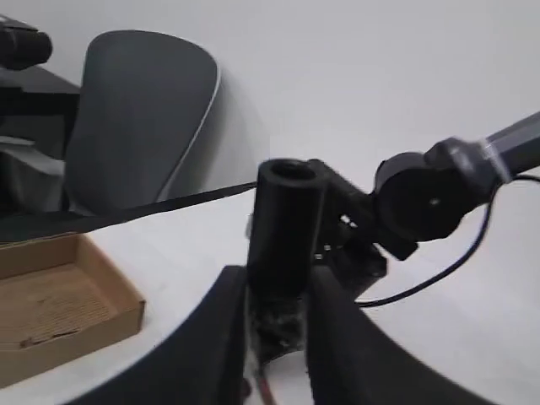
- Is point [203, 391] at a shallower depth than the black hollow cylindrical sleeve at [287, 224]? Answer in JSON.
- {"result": true}
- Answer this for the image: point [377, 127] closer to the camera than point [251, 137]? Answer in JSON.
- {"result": true}
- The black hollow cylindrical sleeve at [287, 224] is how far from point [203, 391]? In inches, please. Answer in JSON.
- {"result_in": 1.9}
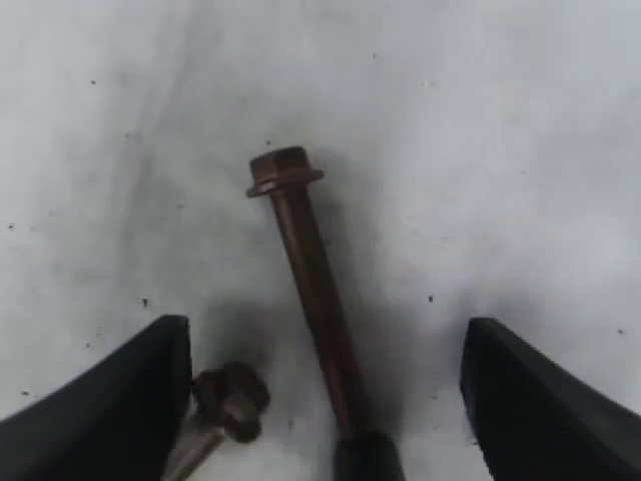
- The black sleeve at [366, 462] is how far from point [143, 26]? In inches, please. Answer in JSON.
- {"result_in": 4.9}
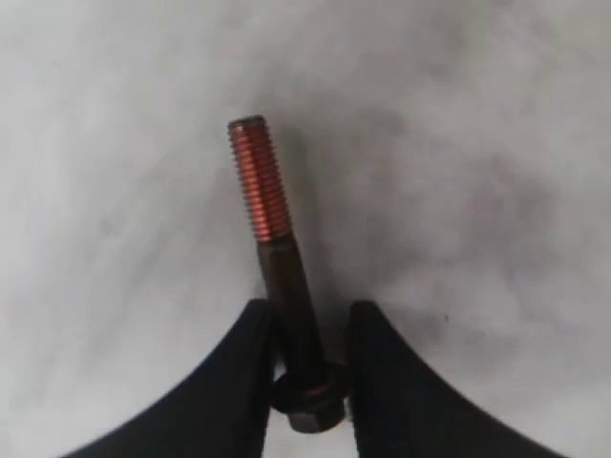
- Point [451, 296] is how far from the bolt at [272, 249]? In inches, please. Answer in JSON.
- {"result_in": 2.0}
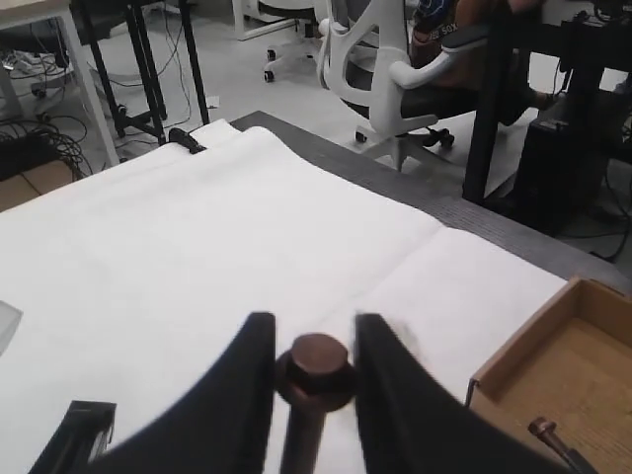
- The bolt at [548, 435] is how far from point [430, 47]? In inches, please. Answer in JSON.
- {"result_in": 51.5}
